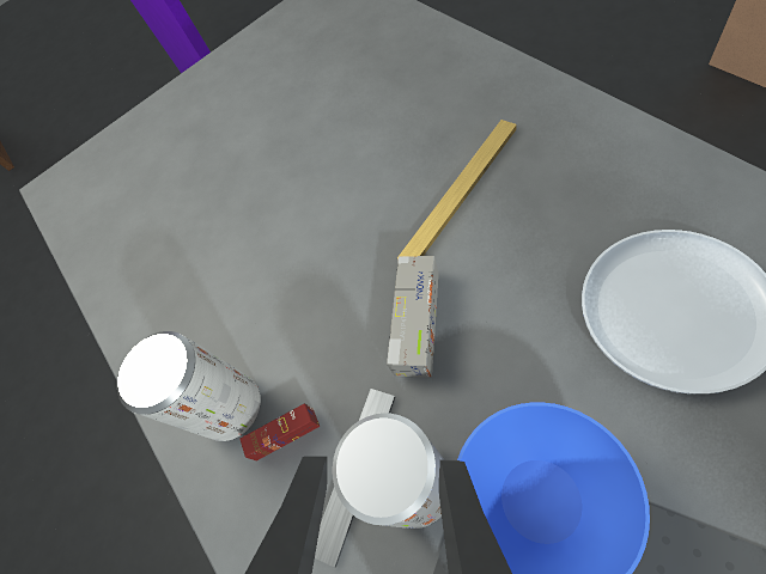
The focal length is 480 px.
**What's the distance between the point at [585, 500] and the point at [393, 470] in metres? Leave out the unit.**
0.167

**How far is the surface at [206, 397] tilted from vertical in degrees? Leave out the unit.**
0

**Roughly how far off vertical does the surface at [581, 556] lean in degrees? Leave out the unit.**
39

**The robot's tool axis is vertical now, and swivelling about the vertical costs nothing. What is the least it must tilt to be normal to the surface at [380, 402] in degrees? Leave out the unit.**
0

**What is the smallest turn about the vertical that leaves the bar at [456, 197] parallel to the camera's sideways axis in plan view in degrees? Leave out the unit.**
54

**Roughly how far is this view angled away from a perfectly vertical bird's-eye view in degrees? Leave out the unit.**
30

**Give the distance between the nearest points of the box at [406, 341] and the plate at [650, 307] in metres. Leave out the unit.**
0.131

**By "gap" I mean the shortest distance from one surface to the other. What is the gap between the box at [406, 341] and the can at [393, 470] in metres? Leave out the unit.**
0.059

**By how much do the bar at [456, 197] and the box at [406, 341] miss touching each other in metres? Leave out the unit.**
0.004

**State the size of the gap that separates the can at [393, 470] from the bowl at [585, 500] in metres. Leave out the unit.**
0.005

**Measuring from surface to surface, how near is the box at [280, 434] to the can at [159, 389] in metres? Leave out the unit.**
0.010

